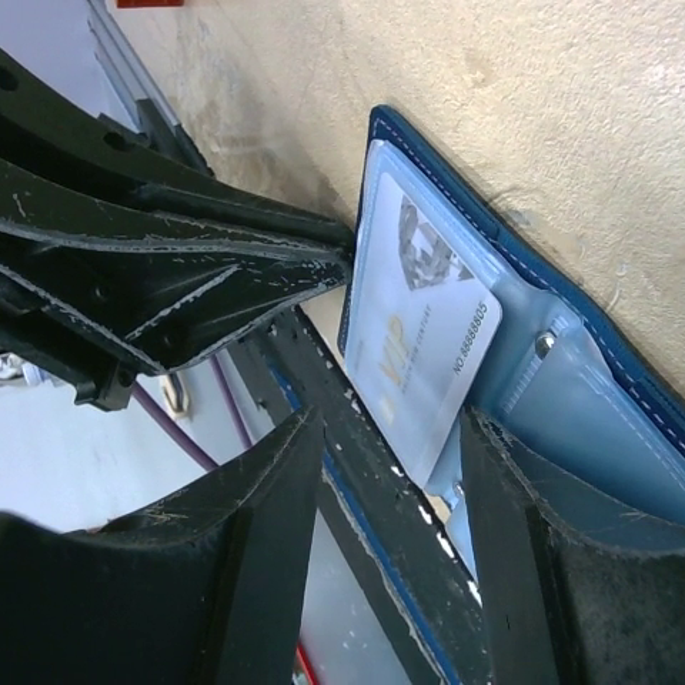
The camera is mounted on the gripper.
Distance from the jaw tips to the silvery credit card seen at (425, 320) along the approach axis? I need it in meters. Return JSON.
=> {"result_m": 0.020}
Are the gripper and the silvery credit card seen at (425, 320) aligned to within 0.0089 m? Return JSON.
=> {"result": false}
